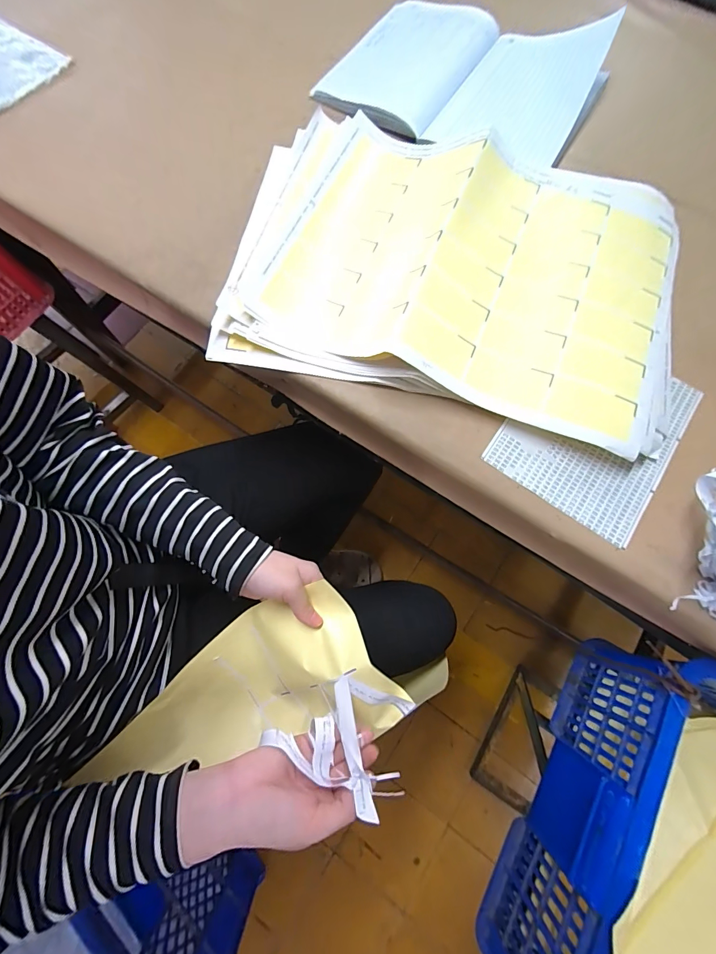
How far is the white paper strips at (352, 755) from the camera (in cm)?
34.7
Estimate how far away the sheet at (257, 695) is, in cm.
38.5
